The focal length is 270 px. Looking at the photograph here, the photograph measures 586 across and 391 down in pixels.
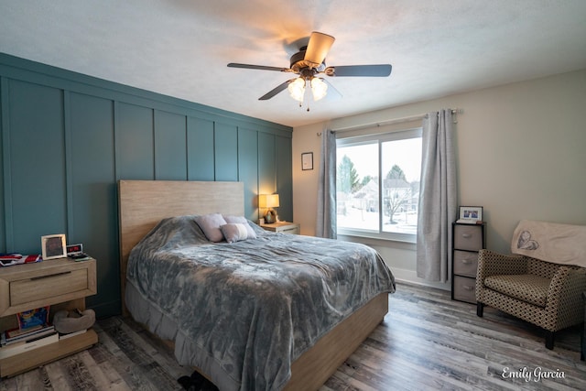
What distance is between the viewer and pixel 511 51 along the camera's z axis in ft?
7.80

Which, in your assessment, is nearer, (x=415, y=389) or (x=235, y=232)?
(x=415, y=389)

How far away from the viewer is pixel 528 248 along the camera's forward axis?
2836 mm

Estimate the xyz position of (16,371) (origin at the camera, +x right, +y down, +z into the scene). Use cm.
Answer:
(-208, 132, 200)

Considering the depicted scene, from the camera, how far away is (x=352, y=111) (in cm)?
419

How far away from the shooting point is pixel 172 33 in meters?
2.03

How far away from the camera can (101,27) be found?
1.94 metres

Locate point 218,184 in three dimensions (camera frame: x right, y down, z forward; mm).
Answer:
(-1092, -161, 3885)

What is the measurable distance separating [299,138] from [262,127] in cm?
83

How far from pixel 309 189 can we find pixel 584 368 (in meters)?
3.85

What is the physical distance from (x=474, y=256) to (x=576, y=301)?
2.94ft

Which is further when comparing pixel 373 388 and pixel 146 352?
pixel 146 352

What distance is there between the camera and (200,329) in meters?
1.77

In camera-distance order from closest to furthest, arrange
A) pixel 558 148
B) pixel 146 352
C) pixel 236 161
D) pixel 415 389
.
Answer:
pixel 415 389, pixel 146 352, pixel 558 148, pixel 236 161

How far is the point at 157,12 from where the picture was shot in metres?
1.79

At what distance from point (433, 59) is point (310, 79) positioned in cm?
129

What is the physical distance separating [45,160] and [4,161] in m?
0.27

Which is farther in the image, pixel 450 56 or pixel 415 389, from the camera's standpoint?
pixel 450 56

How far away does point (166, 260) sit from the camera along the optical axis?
236cm

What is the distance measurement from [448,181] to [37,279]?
432 cm

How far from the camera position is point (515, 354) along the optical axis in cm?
219

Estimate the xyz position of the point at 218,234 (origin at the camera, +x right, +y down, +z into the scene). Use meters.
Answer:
(-0.86, 0.46, 3.07)

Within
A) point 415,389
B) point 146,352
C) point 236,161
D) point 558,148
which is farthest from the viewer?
point 236,161
